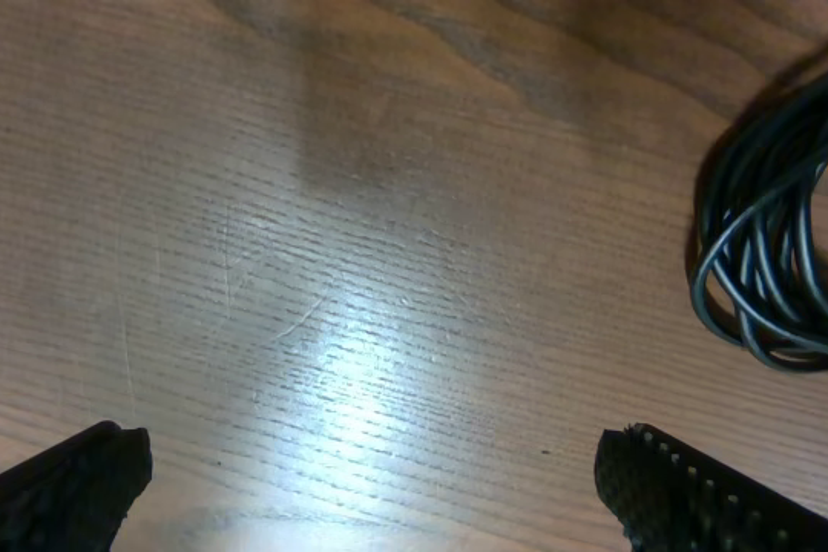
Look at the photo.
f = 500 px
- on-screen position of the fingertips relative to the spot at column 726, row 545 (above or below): above
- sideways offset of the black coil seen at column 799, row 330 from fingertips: 13.4 cm to the right
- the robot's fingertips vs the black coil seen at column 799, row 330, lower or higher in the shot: lower
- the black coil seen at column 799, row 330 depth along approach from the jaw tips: 6.2 cm
